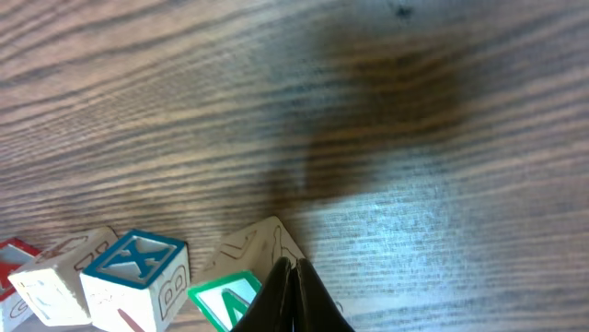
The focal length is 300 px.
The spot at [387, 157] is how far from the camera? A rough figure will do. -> It's 10 centimetres away.
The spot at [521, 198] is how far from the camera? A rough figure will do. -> It's 9 centimetres away.
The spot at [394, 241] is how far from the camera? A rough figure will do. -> It's 11 centimetres away.
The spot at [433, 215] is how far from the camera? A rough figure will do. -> It's 10 centimetres away.
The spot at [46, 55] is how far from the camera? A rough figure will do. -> It's 11 centimetres away.
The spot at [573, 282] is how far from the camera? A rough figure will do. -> It's 10 centimetres away.
